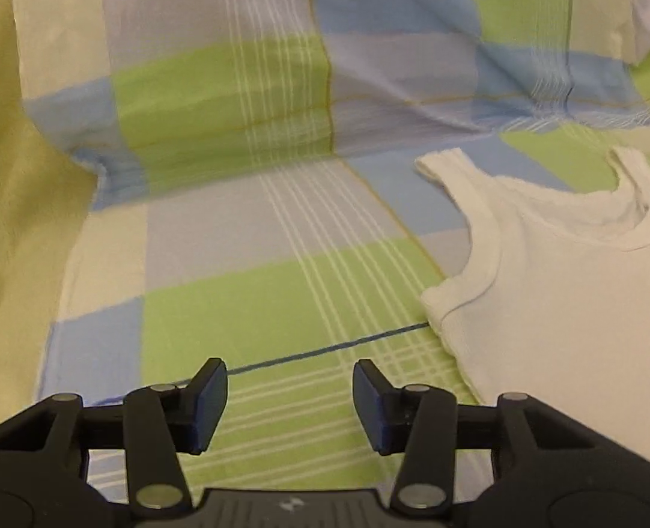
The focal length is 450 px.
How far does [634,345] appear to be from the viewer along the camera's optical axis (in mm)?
193

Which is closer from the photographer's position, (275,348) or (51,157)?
(275,348)

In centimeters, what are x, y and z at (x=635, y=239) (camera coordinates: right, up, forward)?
(23.1, 1.7, 27.3)

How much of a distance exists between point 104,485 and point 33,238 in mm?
266

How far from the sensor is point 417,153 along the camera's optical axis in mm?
382

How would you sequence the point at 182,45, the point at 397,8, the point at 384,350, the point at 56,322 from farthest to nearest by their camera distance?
the point at 397,8 > the point at 182,45 > the point at 56,322 > the point at 384,350

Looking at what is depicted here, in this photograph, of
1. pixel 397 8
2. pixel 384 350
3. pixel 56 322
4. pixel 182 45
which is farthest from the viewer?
pixel 397 8

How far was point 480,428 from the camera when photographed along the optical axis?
94 mm

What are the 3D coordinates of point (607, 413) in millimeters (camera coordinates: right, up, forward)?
(127, -66, 162)

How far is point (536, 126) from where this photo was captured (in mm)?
432

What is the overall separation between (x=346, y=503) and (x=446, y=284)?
193mm

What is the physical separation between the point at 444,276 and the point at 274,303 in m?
0.095

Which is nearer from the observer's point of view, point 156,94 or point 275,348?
point 275,348

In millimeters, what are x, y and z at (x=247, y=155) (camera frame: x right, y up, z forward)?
(-64, 91, 362)

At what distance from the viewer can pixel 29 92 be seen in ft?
0.840

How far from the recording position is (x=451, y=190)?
0.317 metres

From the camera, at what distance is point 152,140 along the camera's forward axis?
320mm

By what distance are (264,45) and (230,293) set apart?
0.635ft

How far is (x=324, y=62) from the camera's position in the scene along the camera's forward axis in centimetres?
33.1

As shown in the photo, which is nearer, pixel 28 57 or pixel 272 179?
pixel 28 57

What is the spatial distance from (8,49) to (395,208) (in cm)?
32.0

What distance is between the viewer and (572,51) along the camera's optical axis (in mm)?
442

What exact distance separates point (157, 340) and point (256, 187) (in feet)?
0.544
